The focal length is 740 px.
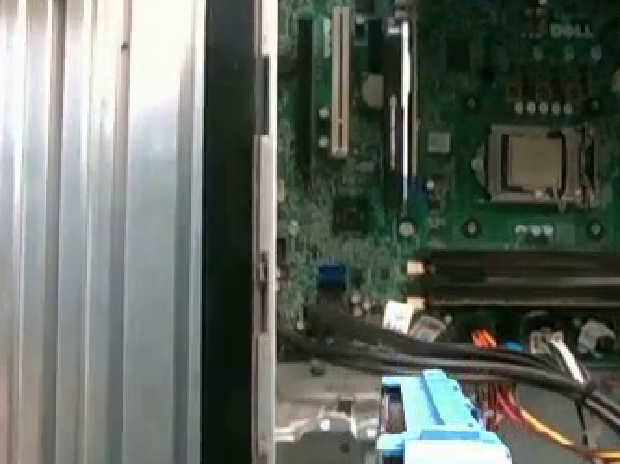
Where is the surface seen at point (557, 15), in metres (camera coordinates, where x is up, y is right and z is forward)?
(0.131, 0.150, 0.440)

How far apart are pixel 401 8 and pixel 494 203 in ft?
0.404

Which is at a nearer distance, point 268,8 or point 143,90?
point 268,8

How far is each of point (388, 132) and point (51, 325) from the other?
241 millimetres

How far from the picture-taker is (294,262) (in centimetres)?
43.5

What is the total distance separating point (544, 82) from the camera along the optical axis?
432 millimetres

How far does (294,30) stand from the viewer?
1.478 ft

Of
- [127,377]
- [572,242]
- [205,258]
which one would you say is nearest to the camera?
[205,258]

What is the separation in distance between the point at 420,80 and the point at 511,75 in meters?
0.055

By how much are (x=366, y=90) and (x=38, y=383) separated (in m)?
0.263

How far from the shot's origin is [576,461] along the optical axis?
0.427 m

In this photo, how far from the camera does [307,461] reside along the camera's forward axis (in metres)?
0.435

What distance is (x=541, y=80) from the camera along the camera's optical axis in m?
0.437

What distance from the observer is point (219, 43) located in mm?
289

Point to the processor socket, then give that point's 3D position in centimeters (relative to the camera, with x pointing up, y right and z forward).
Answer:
[544,164], at (4.0, 13.9, 42.6)

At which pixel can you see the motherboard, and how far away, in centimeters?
[455,221], 43.1 centimeters

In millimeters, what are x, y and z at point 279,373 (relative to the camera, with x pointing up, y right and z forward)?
(-84, -18, 433)

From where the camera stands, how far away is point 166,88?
474mm

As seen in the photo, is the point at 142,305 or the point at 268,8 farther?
the point at 142,305
